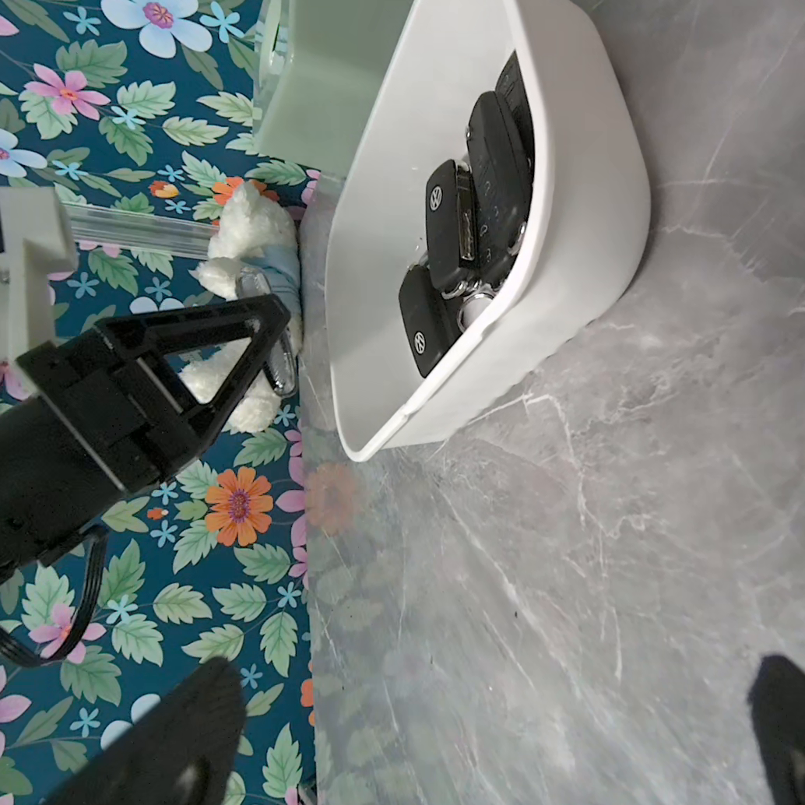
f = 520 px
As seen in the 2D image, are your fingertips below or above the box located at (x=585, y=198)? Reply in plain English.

In the 2D image, the fingertips are below the box located at (x=585, y=198).

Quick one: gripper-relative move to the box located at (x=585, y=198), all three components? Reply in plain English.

32 millimetres right, 63 millimetres up and 114 millimetres forward to reach the box located at (x=585, y=198).

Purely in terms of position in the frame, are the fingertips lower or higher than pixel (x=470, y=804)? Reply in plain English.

In the frame, the fingertips appear higher than pixel (x=470, y=804).

